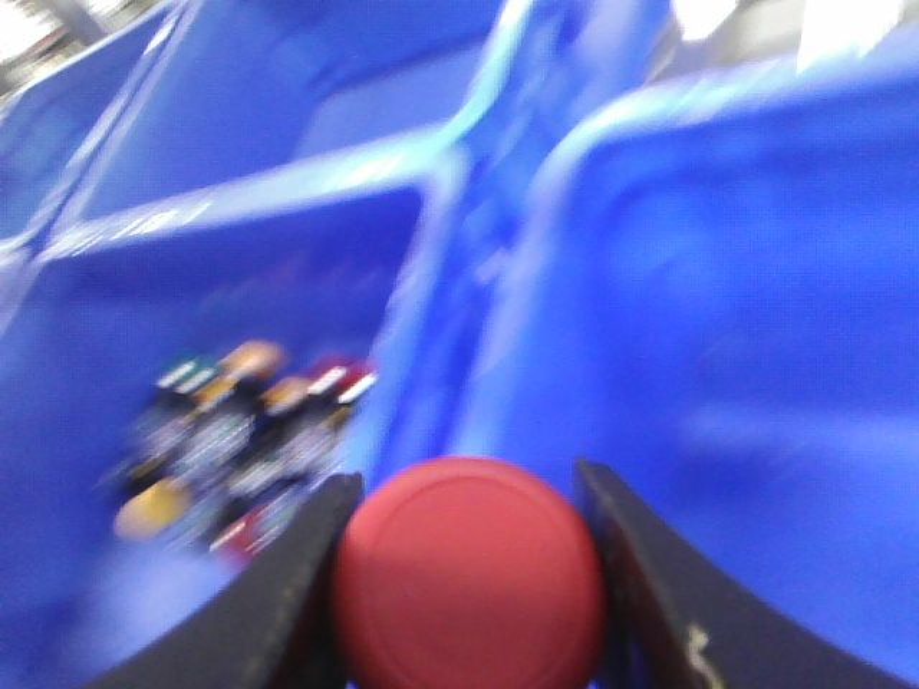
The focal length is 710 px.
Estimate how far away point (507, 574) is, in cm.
9.5
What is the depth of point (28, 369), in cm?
55.9
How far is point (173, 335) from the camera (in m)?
0.612
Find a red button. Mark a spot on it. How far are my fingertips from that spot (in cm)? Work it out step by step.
Where the fingertips would meet: pixel (473, 521), depth ≈ 11.7 cm
Red button: pixel (470, 580), depth ≈ 9.4 cm
Forward = object depth − fingertip depth = 9.4 − 11.7 = -2.3 cm
Right of the fingertips ≈ -0.1 cm
Down from the fingertips ≈ 0.2 cm
Distance = √(forward² + right² + down²) = √((-2.3)² + (-0.1)² + 0.2²) = 2.3 cm
